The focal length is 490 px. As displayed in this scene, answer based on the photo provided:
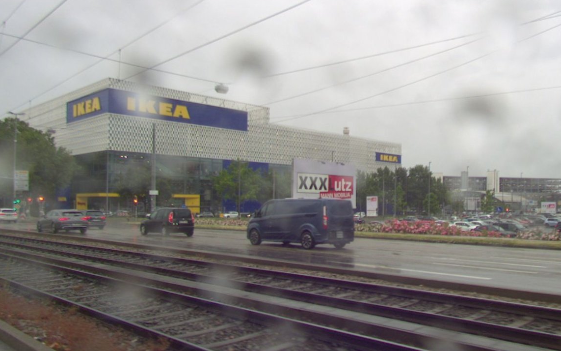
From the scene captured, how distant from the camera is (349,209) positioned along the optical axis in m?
18.2

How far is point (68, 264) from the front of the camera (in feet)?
46.5

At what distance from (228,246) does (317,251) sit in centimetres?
426

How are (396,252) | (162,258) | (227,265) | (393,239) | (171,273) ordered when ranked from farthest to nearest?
1. (393,239)
2. (396,252)
3. (162,258)
4. (227,265)
5. (171,273)

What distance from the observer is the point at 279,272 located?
37.0ft

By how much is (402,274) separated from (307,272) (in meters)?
2.50

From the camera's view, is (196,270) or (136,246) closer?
(196,270)

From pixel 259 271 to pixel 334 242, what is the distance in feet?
21.4

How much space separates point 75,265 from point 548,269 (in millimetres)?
12693

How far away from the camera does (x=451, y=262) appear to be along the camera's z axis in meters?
13.6

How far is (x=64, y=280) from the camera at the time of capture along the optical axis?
38.3ft

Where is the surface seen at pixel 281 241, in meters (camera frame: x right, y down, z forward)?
(0.07, 2.58, 19.96)

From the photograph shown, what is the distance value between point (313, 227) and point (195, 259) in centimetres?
498

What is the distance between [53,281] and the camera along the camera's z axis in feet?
37.8

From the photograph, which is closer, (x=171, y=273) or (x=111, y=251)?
(x=171, y=273)

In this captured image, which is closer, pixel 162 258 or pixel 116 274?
pixel 116 274

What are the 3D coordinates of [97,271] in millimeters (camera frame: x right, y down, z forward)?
(-4502, 2330, 12712)

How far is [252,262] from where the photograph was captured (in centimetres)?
1414

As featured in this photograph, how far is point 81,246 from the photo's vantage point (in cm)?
2069

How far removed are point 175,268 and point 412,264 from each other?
6.57 meters

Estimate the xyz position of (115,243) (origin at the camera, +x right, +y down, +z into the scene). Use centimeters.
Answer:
(-677, 276, 2120)

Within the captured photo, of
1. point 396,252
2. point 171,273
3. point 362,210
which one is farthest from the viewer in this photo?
point 362,210

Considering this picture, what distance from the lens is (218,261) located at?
1503 cm
